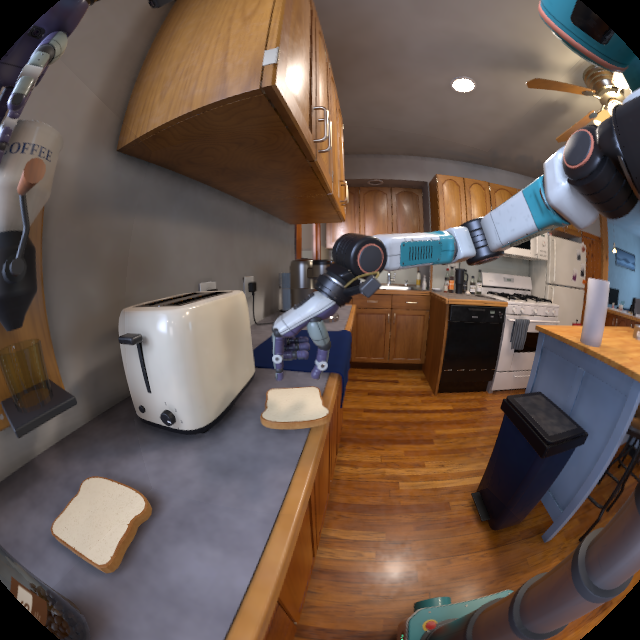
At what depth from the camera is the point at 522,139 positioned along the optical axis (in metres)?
1.239

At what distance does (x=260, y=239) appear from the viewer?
1048 millimetres

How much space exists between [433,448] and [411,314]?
142.3cm

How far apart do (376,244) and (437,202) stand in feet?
7.126

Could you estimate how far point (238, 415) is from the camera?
378mm

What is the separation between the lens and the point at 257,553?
0.148m

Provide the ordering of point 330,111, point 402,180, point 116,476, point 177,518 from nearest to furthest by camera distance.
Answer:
point 177,518 → point 116,476 → point 330,111 → point 402,180

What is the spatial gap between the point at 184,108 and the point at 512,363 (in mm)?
2684

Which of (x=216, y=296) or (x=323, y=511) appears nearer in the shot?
(x=216, y=296)

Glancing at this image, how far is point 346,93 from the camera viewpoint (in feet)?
3.952

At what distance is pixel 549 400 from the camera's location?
29.31 inches

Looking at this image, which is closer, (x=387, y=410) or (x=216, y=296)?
(x=216, y=296)

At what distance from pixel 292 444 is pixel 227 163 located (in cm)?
60.4

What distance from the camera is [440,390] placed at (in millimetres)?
2100

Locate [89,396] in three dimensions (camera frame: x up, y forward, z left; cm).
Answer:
(-13.7, 29.4, 41.3)

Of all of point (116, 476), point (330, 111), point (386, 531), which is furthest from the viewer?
point (386, 531)

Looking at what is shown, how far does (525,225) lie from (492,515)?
4.170 ft

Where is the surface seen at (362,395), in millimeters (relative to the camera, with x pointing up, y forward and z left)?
(-689, 2175, -388)

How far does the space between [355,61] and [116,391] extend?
1.808m

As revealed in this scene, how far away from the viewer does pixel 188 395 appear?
0.296 meters

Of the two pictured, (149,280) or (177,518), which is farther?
(149,280)

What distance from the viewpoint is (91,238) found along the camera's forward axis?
291mm

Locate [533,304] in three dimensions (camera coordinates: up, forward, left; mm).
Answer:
(143, 1690, -1963)
